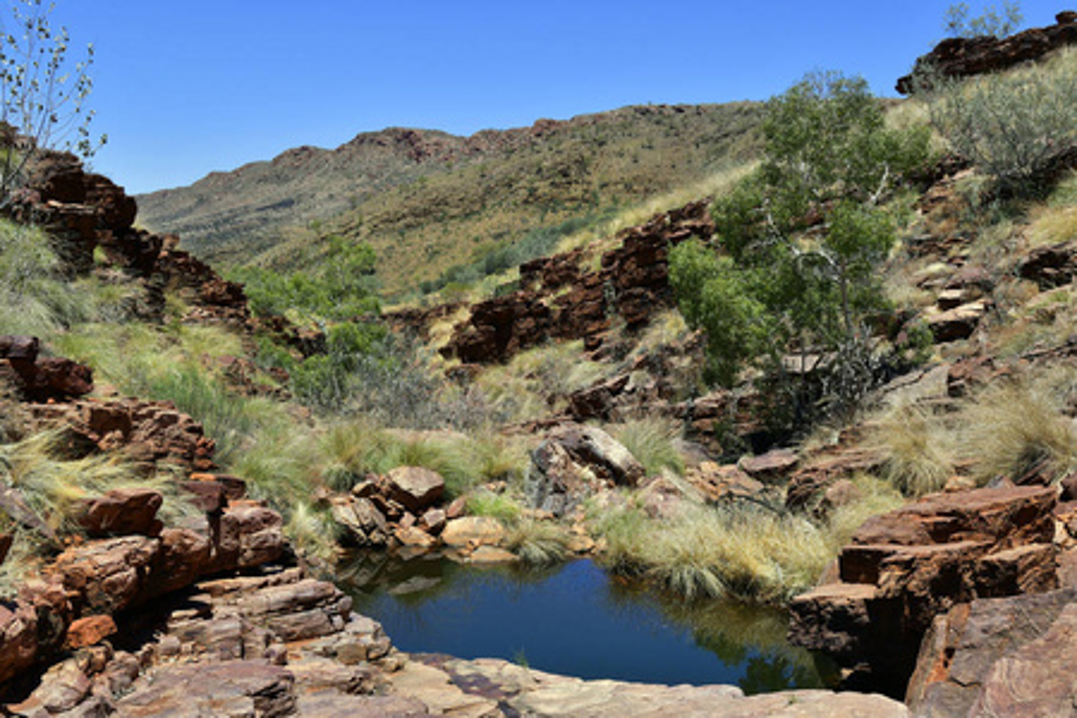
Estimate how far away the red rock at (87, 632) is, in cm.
385.0
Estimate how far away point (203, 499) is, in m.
5.518
